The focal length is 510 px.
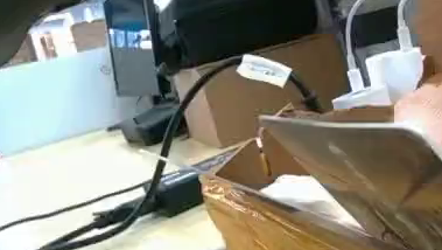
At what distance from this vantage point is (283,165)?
272mm

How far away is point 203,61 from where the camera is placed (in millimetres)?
805

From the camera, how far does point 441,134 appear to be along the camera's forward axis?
0.24m

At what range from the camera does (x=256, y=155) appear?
0.28 m

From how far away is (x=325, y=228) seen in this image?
0.554ft

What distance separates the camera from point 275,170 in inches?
10.87
